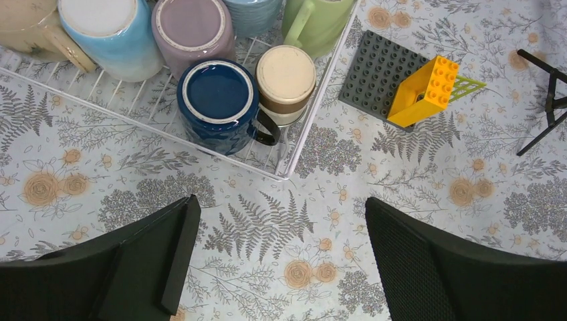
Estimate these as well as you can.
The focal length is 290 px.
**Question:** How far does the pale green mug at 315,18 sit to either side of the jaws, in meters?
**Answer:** 0.036m right

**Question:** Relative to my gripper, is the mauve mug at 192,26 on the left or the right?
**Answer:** Left

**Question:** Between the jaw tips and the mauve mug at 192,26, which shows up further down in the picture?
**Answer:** The jaw tips

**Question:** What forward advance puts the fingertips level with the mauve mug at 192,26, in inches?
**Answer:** 8.6in

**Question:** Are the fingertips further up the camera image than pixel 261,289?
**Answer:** Yes

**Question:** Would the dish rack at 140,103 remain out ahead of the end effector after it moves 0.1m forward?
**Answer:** Yes

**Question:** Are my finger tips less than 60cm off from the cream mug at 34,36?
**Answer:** Yes

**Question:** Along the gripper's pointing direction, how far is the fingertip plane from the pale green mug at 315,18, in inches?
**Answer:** 9.7in

